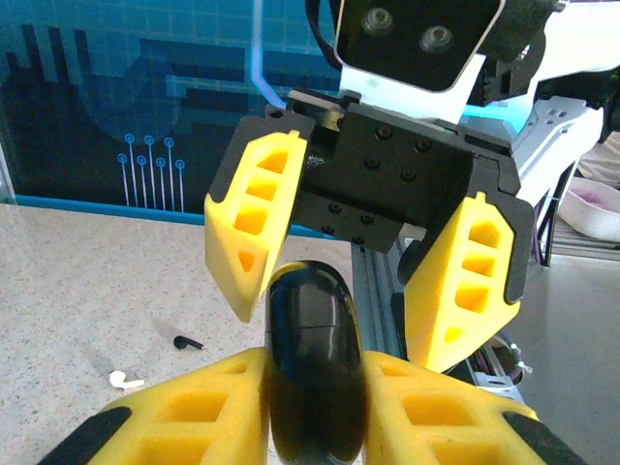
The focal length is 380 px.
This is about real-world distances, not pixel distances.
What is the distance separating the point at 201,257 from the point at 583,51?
517 mm

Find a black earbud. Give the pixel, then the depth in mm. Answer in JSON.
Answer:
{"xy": [187, 342], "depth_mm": 410}

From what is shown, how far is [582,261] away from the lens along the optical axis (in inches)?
26.44

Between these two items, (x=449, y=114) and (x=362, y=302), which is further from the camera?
(x=362, y=302)

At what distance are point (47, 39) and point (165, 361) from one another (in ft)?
1.896

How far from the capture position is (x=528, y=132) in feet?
1.281

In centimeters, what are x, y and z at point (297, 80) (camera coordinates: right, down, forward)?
(-2.0, -24.7, 61.5)

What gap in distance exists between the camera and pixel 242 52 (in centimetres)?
60.2

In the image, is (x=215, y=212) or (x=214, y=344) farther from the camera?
(x=214, y=344)

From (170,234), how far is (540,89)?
1.844 feet

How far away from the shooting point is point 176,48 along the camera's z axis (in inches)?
23.93

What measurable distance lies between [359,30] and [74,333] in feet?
1.460

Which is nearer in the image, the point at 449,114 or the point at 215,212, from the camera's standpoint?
the point at 215,212

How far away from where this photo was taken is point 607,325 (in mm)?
510

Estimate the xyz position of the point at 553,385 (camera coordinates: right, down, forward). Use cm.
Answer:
(26.7, 16.8, 40.8)

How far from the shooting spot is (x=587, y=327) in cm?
50.2

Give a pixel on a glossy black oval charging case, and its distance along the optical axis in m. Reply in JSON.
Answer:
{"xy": [312, 334], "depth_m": 0.072}

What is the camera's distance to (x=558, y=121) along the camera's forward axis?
1.243ft

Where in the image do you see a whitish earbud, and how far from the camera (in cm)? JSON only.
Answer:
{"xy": [120, 382], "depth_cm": 35.6}

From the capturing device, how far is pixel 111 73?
63.2cm
